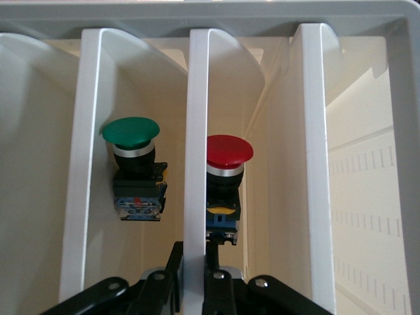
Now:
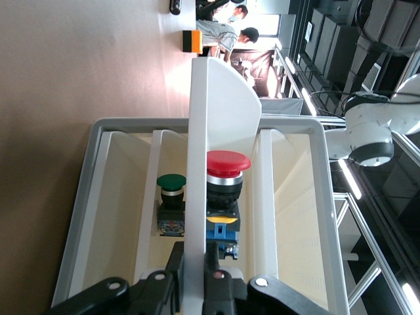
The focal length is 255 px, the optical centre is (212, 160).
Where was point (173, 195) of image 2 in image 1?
[135, 157]
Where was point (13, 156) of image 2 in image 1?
out of view
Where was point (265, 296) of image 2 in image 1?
on the gripper
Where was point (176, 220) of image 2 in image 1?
[146, 197]
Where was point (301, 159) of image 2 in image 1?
[352, 88]
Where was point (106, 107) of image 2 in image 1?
out of view
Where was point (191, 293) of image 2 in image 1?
moved
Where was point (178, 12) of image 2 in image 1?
out of view
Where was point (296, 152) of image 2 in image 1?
[346, 75]
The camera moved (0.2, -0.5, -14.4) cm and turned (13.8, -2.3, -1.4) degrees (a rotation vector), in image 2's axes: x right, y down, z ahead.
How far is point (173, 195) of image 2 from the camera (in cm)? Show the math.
In image 1: (135, 157)
Lens distortion: small
With the camera's turn undone = (135, 157) rotated by (-13.8, 2.3, 1.4) degrees = (144, 217)
Shift in x = 144 - 173 = -29 px
Pixels from centre = 144 - 212 = -68 px
Depth = (focal length · move right - pixels from centre · move ahead) / shift = (255 · 0.2 - (-68) · (-14.4)) / (-29) = (51 - 979.2) / (-29) = -928.2 / (-29) = 32.0 cm
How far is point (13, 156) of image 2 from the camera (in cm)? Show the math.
In image 1: out of view, so can't triangulate
Depth by eye ≈ 20.3 cm
